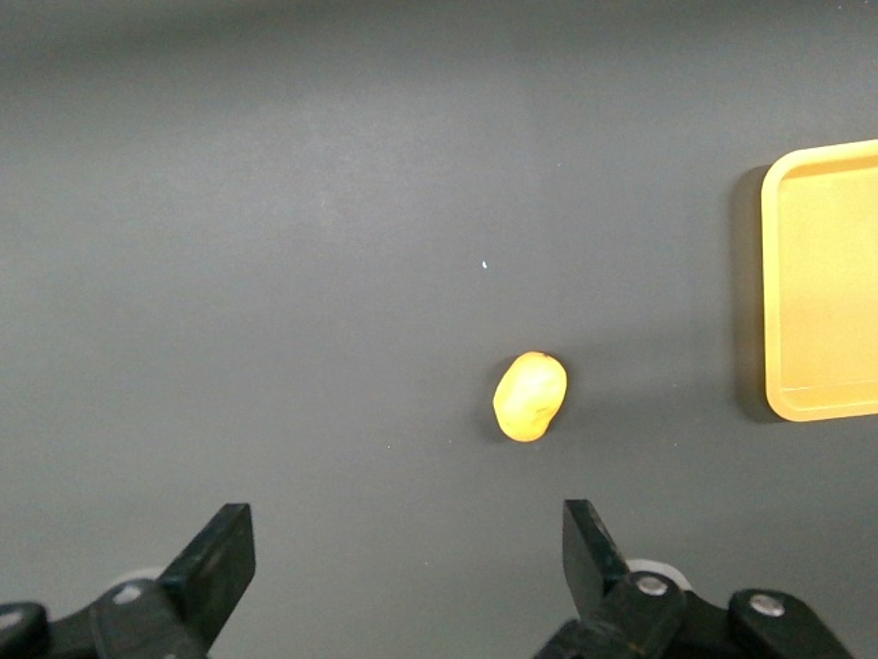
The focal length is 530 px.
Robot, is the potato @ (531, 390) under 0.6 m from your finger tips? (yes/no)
yes
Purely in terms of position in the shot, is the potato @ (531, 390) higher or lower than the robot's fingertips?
higher
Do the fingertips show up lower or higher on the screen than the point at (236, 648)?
higher
